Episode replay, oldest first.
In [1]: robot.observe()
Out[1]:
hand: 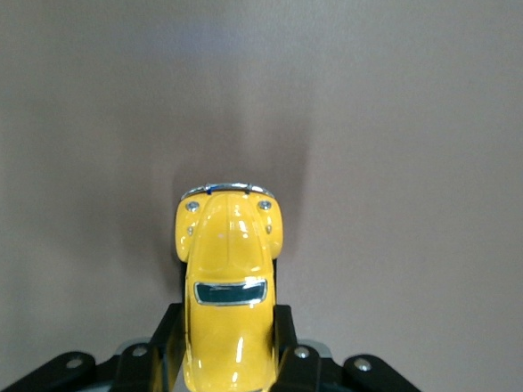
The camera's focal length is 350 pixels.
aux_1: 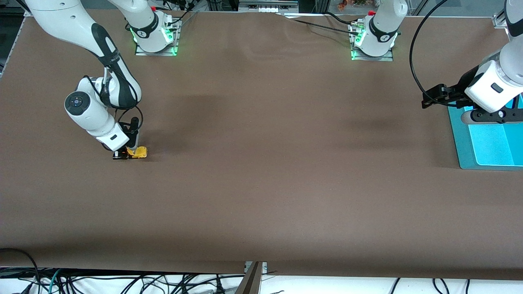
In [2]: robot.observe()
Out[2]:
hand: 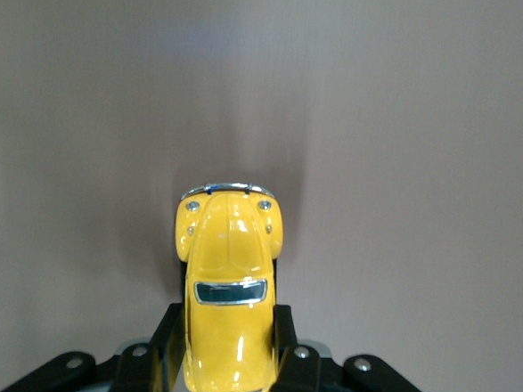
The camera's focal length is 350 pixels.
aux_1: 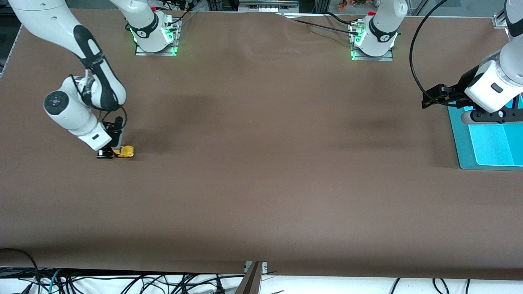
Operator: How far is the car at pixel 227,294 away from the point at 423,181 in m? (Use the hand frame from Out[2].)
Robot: 0.112 m
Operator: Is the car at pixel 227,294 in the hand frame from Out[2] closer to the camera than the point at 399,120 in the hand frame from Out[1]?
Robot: yes
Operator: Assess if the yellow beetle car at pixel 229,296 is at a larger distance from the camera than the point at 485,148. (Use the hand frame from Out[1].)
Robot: no
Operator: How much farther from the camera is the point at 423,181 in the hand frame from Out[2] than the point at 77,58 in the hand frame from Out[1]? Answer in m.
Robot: 0.028 m
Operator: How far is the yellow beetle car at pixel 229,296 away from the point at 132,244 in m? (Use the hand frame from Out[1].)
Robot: 0.056 m
